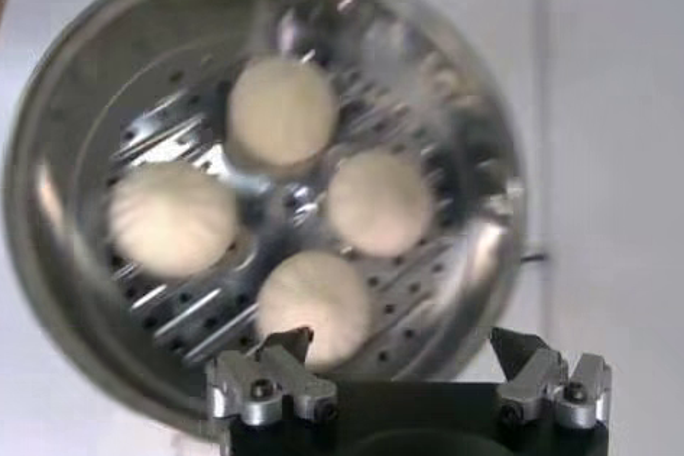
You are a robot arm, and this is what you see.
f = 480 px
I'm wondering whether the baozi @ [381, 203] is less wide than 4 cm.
No
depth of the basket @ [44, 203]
Looks like 26.4 cm.
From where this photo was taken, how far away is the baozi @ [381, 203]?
The baozi @ [381, 203] sits about 32.3 cm away.
